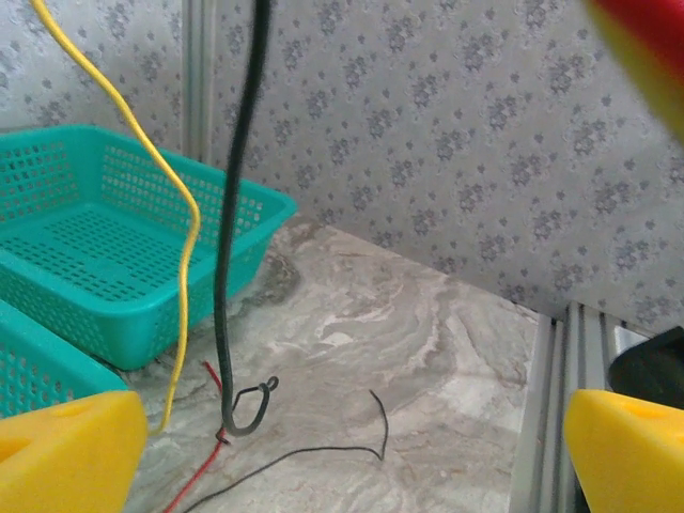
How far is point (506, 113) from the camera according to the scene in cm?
57.4

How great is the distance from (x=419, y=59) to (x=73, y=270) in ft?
1.717

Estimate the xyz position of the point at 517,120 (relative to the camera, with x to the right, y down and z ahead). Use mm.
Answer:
(234, -188, 571)

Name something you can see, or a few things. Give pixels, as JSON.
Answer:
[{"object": "dangling black cable", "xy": [222, 266]}, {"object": "cables", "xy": [321, 448]}]

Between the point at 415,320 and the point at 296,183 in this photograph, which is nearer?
the point at 415,320

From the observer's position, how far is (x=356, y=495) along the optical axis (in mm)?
314

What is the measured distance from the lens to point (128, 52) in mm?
645

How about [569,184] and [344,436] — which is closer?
[344,436]

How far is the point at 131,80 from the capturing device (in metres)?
0.668

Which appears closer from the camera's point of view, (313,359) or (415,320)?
(313,359)

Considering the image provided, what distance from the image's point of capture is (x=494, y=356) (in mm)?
483

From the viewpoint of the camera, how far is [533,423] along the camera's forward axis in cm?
41.2

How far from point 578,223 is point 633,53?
0.216 meters

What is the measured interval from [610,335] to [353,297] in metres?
0.359

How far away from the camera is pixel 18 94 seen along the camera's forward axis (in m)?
0.535

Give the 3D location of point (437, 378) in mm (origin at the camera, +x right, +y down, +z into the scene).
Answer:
(94, 126, 435)

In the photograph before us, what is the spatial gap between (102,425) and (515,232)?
63.0cm

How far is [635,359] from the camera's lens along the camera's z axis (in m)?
0.315
